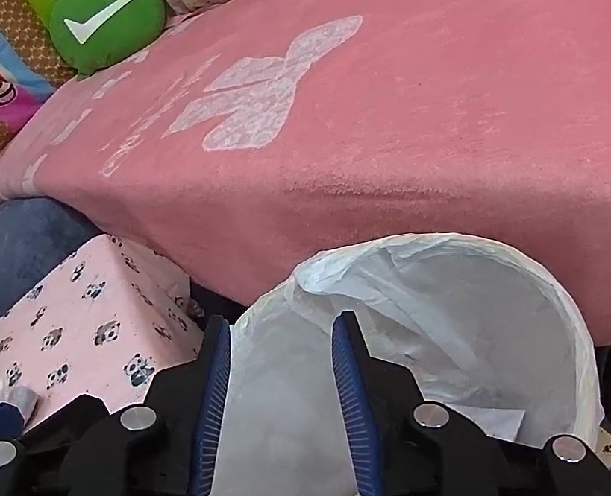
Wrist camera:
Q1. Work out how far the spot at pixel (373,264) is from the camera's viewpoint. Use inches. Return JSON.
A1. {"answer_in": 13}

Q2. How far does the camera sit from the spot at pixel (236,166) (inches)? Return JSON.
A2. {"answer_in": 18}

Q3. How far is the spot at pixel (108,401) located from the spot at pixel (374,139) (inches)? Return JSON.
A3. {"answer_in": 12}

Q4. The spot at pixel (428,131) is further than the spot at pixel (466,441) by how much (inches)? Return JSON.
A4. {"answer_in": 11}

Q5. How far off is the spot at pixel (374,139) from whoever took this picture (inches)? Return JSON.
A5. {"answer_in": 15}

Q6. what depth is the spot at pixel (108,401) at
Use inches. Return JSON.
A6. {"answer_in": 14}

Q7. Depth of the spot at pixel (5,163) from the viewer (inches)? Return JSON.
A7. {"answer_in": 39}

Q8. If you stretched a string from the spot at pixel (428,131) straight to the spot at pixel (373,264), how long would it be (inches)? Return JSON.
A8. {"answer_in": 4}

